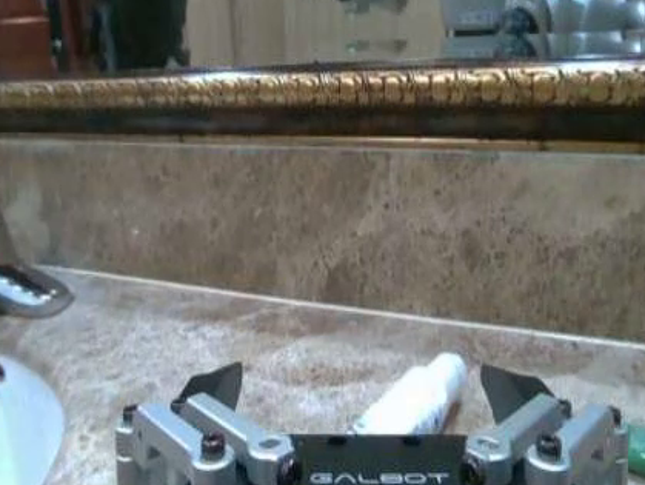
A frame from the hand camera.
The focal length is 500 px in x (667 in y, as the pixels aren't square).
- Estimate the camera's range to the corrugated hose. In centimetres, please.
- I'd need a view that shows the corrugated hose, and this one doesn't.
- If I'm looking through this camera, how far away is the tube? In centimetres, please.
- Roughly 34 centimeters from the viewpoint.
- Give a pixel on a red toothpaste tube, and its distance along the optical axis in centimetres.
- I can't see the red toothpaste tube here.
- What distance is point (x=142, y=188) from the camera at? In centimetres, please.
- Point (x=142, y=188) sits about 55 centimeters away.
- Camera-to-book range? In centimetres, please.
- I can't answer that: there isn't a book in the photo.
